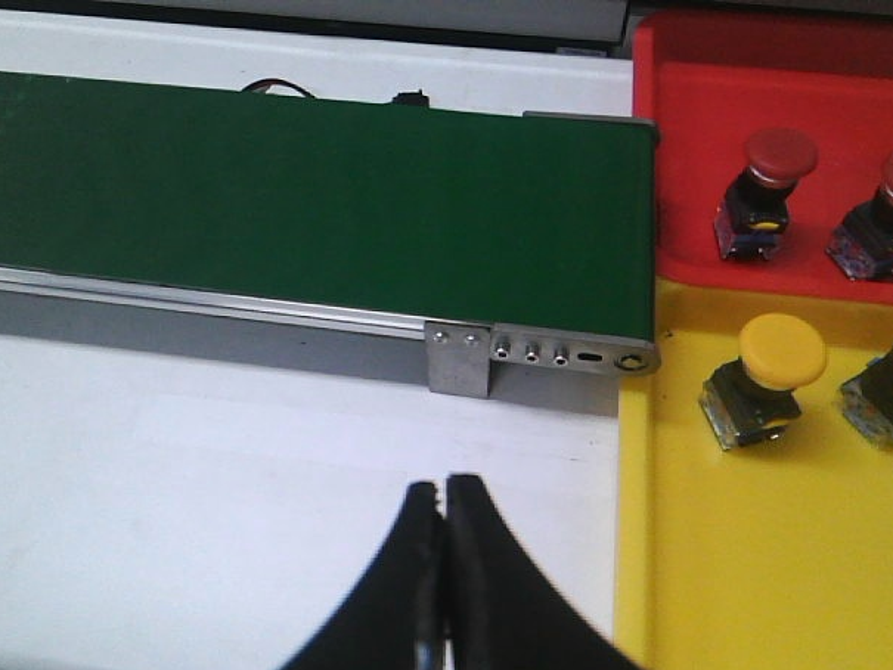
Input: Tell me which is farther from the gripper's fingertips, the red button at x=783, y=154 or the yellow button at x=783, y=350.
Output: the red button
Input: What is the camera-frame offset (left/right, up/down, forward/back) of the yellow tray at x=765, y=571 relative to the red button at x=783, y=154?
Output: left: 0.029 m, down: 0.208 m and back: 0.043 m
